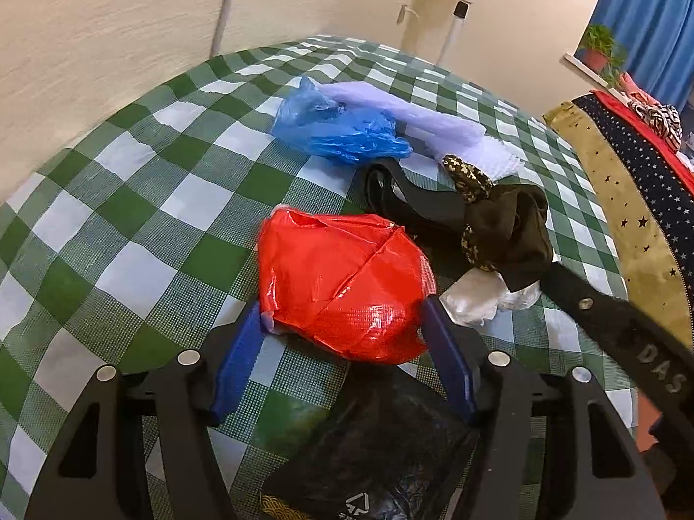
<question>Tell me: right or left, which way does the dark brown cloth at column 507, row 231 have to move to be centred across the width of the photo?</question>
<answer>left</answer>
<question>In terms of the image's left and right, which way does the red plastic bag at column 340, row 285 go to reach the dark brown cloth at column 507, row 231?</question>
<answer>right</answer>
<question>The dark brown cloth at column 507, row 231 is the target. Which way does the black bag at column 374, row 456 have to move in the image to reach it, right or left?</question>
<answer>right</answer>
<question>To get to the blue plastic bag at column 340, row 132, must the dark brown cloth at column 507, row 231 move right or left in the picture?</question>
<answer>left</answer>
<question>If someone dragged the blue plastic bag at column 340, row 132 to the red plastic bag at column 340, row 285, would that drag bring the object closer to the camera or farther from it?</question>
<answer>closer</answer>
